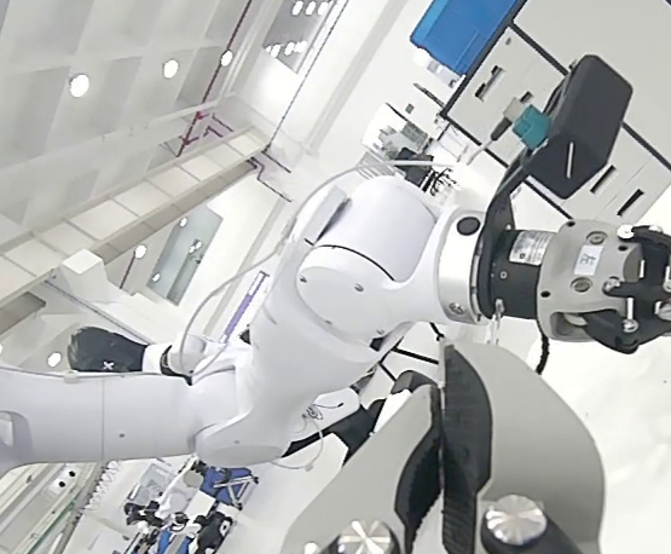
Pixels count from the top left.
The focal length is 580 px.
The distance between the lens and the spot at (207, 140) is 651 cm.
As far as I can tell, the spot at (618, 364) is 46 cm from the camera.
Going straight from the spot at (618, 364) to the spot at (343, 527) covers 45 cm.
Seen from the camera, the spot at (343, 527) lies at a depth of 9 cm.
Measured point to point, the spot at (185, 67) and the spot at (207, 140) are 71 cm apart.
